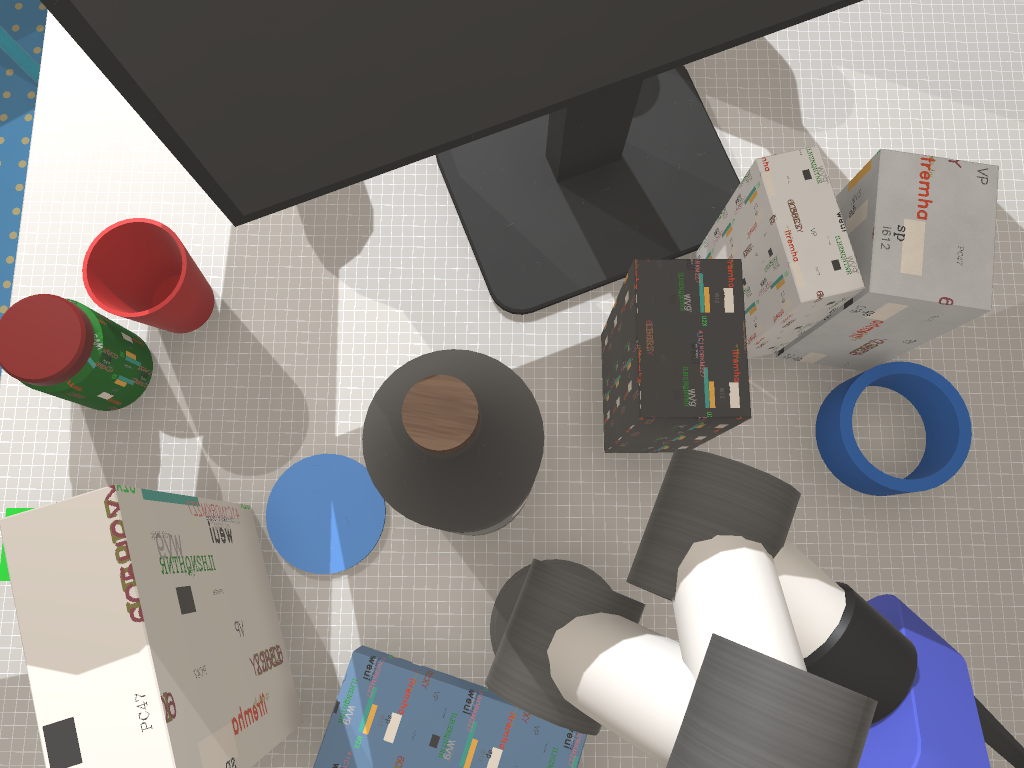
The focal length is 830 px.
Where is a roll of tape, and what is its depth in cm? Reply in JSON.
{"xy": [933, 412], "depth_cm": 62.1}
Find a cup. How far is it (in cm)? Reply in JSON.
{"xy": [147, 276], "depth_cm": 63.8}
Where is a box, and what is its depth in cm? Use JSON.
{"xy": [675, 356], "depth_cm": 46.9}
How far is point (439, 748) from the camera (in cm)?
55.9
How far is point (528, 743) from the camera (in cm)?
55.9
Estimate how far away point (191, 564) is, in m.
0.478
